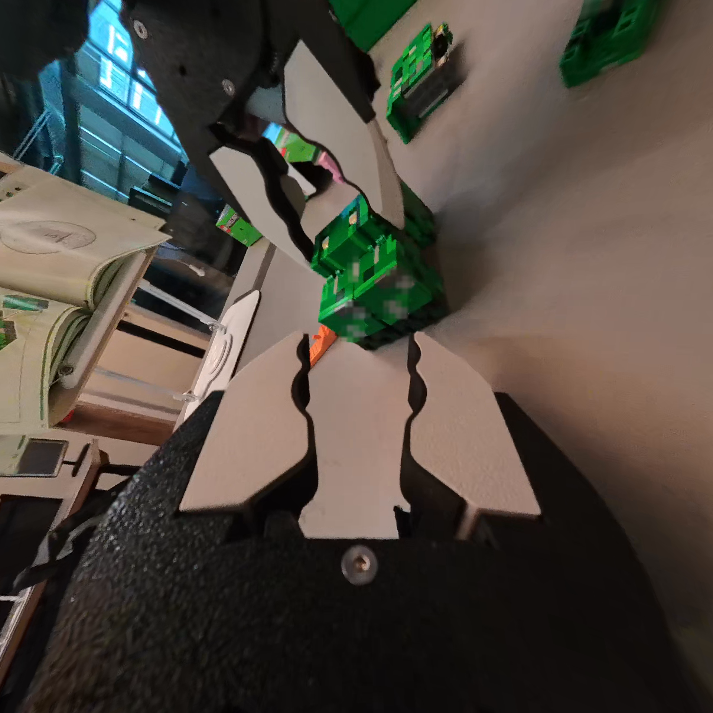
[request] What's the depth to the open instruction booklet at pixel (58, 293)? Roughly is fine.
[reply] approx. 35 cm
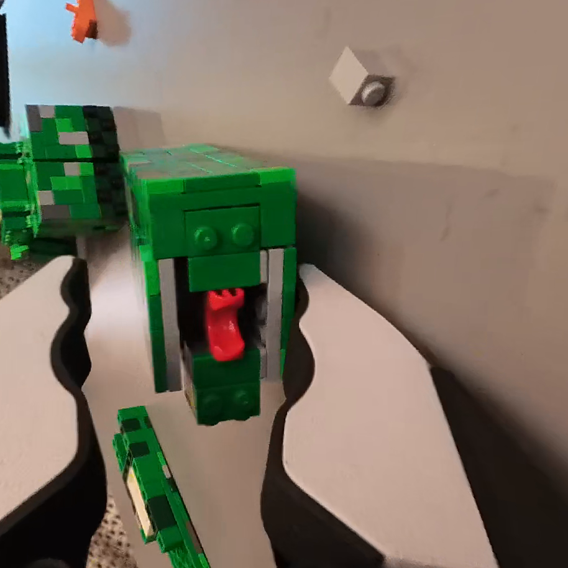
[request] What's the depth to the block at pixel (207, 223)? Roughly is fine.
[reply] approx. 11 cm
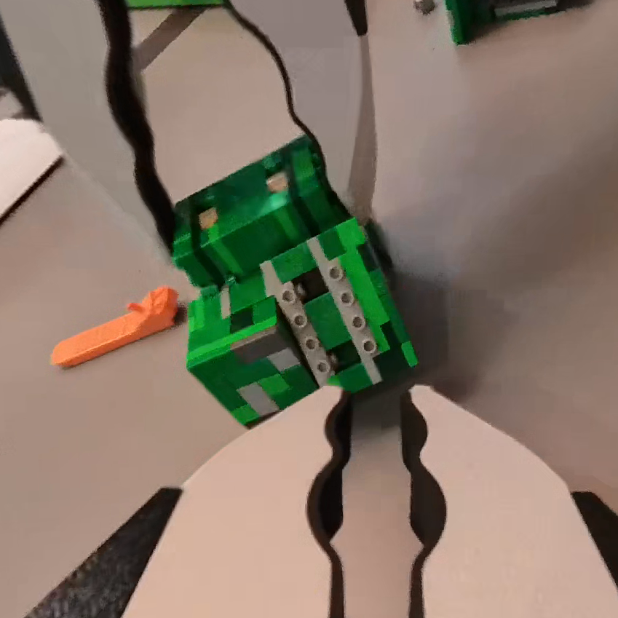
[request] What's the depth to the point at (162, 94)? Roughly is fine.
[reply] approx. 48 cm
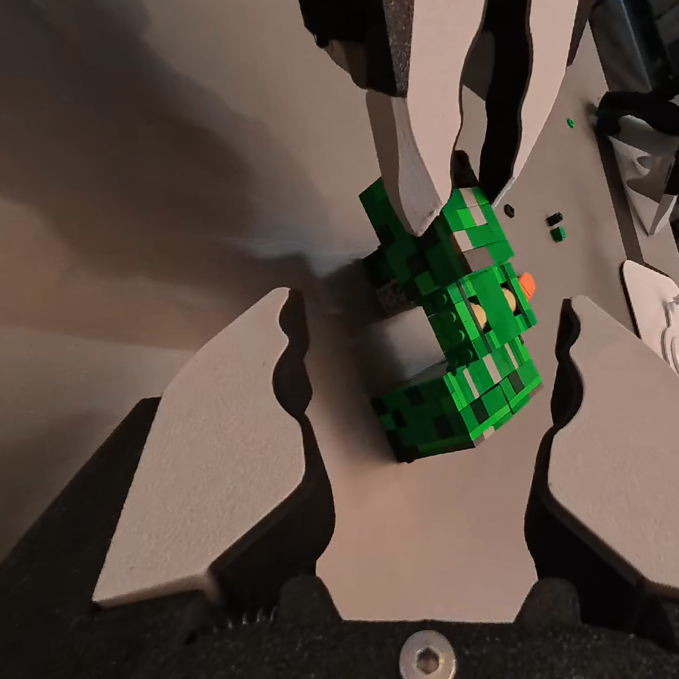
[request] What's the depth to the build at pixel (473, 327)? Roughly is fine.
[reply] approx. 18 cm
